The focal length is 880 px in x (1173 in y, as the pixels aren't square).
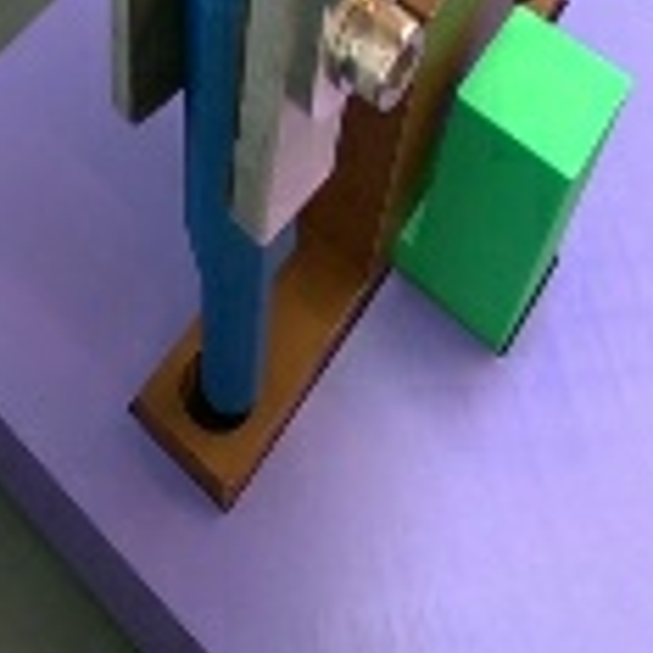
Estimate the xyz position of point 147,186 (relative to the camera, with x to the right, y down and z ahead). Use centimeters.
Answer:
(-5.3, -3.1, 25.4)

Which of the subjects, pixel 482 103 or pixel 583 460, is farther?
pixel 583 460

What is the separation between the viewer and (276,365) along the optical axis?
0.736 feet

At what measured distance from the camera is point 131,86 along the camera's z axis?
0.14 metres

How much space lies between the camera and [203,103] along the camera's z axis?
0.484 ft

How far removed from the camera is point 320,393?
0.23 meters

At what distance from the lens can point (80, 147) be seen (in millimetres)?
257

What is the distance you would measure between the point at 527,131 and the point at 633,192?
83 millimetres

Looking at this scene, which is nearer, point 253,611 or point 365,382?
point 253,611

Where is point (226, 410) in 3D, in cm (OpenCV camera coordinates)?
(-2.5, 1.5, 21.2)

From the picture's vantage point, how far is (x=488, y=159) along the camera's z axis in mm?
213

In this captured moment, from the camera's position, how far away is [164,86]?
153mm

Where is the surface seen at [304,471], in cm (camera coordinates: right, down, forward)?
(-0.6, 2.7, 22.4)

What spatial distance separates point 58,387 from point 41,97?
3.13 inches

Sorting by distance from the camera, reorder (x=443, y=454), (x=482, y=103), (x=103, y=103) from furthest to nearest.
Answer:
(x=103, y=103)
(x=443, y=454)
(x=482, y=103)

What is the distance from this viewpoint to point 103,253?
242mm

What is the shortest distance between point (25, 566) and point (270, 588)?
0.09 meters

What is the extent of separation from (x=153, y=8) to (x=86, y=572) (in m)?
0.14

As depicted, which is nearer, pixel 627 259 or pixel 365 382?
pixel 365 382

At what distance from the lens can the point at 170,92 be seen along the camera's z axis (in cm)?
15.6

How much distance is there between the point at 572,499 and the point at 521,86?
0.256 ft

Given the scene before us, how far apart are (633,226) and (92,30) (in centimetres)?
17.1

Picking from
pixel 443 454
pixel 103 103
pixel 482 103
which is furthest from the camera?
pixel 103 103
